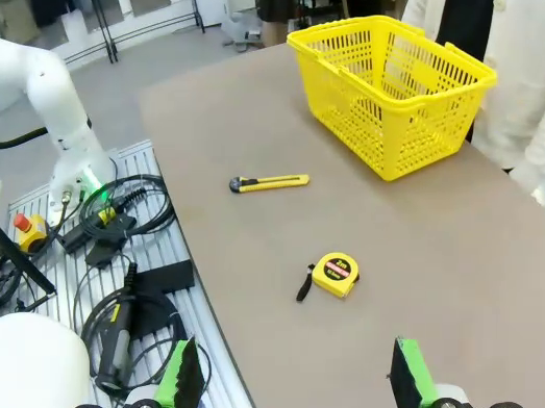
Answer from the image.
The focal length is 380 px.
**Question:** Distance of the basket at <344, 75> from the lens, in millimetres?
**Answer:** roughly 573 millimetres

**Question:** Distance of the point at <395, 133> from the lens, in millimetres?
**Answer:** roughly 547 millimetres

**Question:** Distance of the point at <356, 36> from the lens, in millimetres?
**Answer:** roughly 774 millimetres

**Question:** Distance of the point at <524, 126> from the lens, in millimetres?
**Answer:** roughly 678 millimetres

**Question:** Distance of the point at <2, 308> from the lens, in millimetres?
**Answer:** roughly 727 millimetres

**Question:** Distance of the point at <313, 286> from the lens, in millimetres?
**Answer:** roughly 529 millimetres

